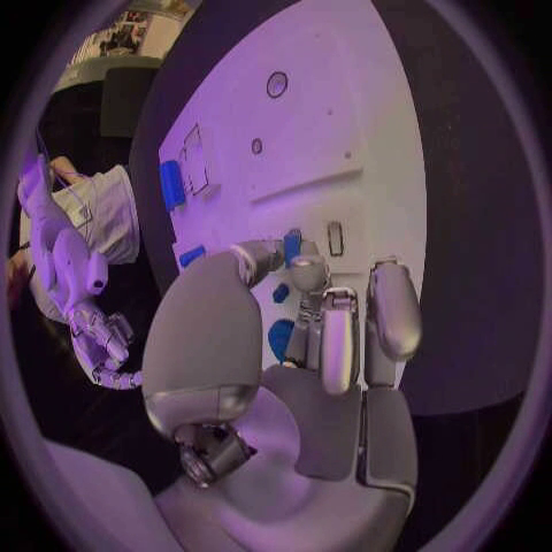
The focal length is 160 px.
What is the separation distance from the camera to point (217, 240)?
0.206m

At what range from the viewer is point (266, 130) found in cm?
12.0

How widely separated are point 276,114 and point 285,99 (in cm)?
1.4

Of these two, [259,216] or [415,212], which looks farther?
[259,216]

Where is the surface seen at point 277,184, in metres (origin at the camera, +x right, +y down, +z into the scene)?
(0.000, -0.066, 0.132)

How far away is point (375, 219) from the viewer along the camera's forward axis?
106 millimetres

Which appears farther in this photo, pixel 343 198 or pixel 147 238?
pixel 147 238

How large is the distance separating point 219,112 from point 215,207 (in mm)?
98

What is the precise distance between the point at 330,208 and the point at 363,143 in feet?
0.164

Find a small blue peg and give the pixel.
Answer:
[293, 244]

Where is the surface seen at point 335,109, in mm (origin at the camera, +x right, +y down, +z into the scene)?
(43, -100, 88)

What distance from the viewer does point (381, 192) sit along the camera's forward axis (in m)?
0.097

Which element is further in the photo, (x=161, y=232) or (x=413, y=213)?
(x=161, y=232)

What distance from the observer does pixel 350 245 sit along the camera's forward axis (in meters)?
0.120

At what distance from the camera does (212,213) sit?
19.8 centimetres

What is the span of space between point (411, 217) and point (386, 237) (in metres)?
0.024

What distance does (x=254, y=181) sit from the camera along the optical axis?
0.469 feet

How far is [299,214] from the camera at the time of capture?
0.443ft
